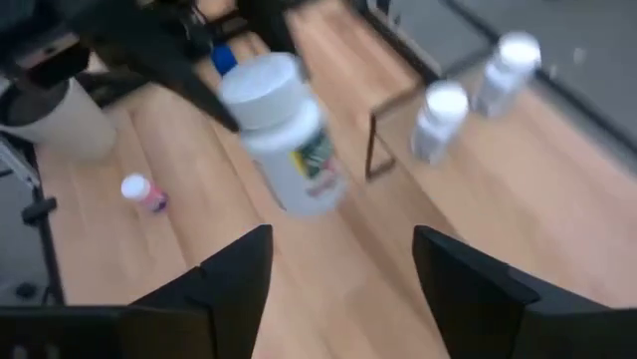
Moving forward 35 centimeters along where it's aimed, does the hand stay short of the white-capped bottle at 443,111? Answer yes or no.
No.
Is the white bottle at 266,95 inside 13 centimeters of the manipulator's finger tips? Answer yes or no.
Yes.
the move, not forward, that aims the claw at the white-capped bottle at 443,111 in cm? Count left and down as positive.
(-11.2, -1.1)
